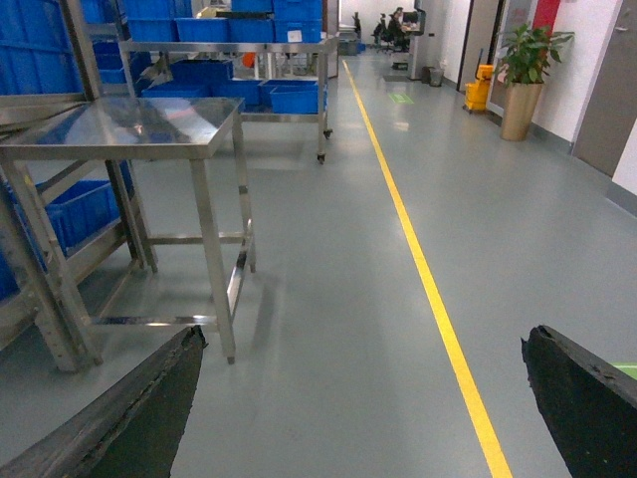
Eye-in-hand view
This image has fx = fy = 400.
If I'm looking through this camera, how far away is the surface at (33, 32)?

1.27m

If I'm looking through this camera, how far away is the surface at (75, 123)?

1.16m

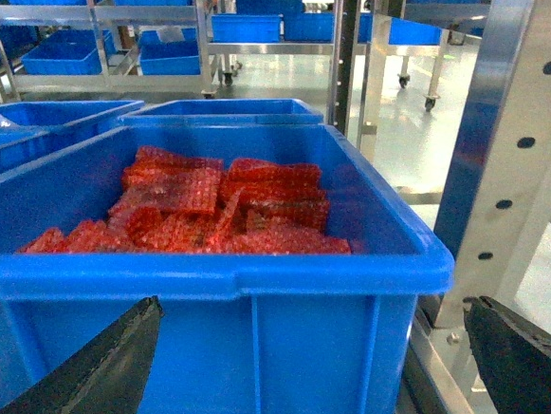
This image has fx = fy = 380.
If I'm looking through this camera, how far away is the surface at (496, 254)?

0.31m

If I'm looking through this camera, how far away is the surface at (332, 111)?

0.91m

